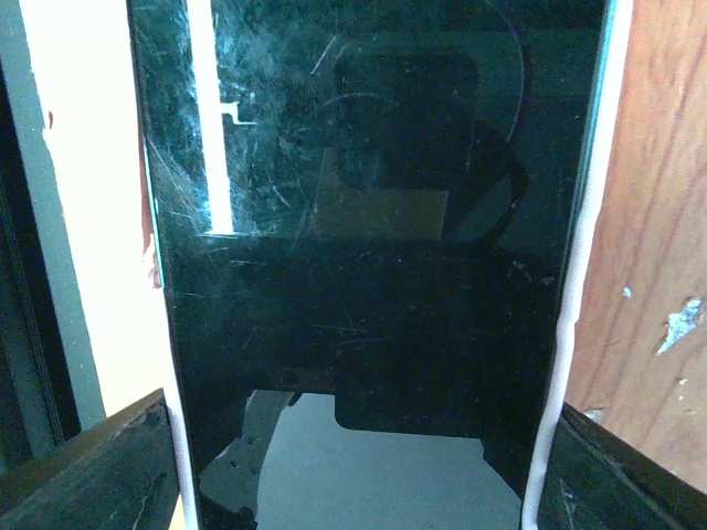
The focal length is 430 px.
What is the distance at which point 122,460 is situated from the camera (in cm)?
7.8

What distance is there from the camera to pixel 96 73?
7.6 centimetres

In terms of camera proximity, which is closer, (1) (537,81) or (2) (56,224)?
(1) (537,81)

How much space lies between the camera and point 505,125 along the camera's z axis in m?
0.070

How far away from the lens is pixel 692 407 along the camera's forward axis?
9.4cm

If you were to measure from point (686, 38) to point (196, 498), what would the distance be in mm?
131

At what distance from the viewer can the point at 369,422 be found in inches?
3.46

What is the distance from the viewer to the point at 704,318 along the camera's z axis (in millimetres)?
88

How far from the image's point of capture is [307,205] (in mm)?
75

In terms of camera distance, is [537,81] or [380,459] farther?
[380,459]

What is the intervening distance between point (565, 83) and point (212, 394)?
0.281 feet

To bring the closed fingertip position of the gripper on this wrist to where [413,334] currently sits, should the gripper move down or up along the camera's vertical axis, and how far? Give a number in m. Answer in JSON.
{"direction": "up", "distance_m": 0.019}

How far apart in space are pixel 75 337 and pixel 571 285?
0.349 ft

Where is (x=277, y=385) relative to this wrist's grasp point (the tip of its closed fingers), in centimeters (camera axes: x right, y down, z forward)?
(-1.7, -0.8, -0.9)

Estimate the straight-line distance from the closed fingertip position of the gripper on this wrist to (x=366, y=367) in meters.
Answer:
0.017

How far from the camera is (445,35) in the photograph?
0.066m

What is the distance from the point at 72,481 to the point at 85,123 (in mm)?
61

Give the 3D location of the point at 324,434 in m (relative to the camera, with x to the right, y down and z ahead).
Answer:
(-0.006, 0.036, 0.090)

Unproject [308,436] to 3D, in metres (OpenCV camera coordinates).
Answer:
(-0.009, 0.036, 0.090)

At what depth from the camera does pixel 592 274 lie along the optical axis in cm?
8.5

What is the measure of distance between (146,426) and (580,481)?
0.278 ft

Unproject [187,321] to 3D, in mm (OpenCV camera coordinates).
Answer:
(-32, 11, 83)

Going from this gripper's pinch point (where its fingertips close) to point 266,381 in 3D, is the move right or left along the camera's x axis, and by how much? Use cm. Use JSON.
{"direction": "left", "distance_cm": 1.9}

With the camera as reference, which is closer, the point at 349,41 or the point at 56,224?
the point at 349,41

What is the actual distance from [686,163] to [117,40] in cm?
10.4
